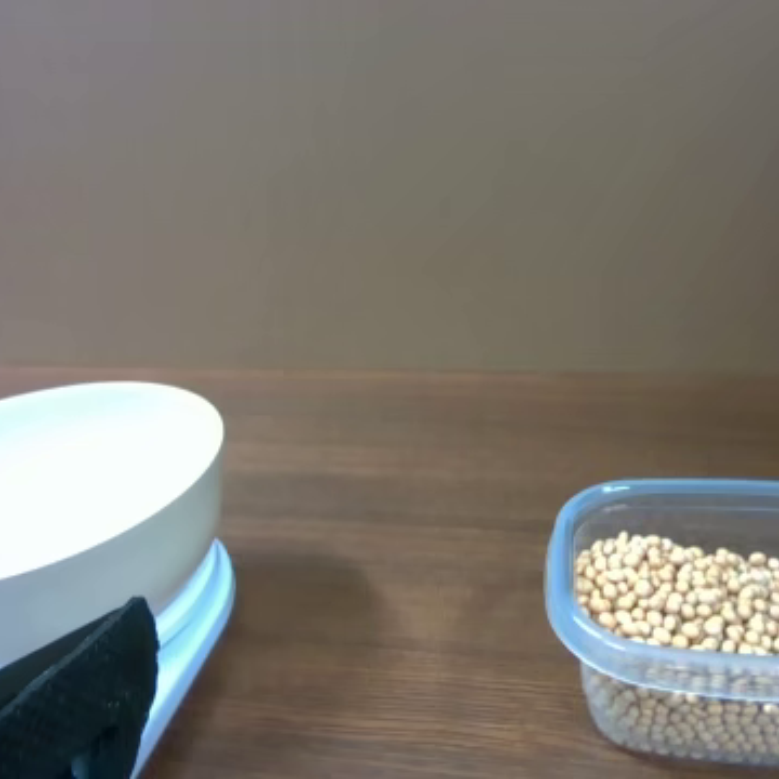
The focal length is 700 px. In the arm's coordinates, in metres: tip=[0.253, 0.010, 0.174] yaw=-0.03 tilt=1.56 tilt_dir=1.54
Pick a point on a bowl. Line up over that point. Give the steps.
Bowl: at (31, 511)
Spot straight below the gripper: below the image
Error right in the image ≈ -0.247 m
Error up in the image ≈ 0.230 m
Image right, in the arm's axes = (cos(yaw), sin(yaw)) = (cos(-0.03), sin(-0.03)) = (1.000, -0.030)
Image up, in the arm's axes = (-sin(yaw), cos(yaw)) = (0.030, 1.000)
Move = error right * image right + error up * image up = -0.247 * (1.000, -0.030) + 0.230 * (0.030, 1.000) = (-0.240, 0.237) m
Goal = tip + move = (0.253, 0.010) + (-0.240, 0.237) = (0.013, 0.247) m
Length of the move = sqrt((-0.240)^2 + 0.237^2) = 0.337 m
Lined up already (within 0.02 m)? 0.337 >= 0.02, so no
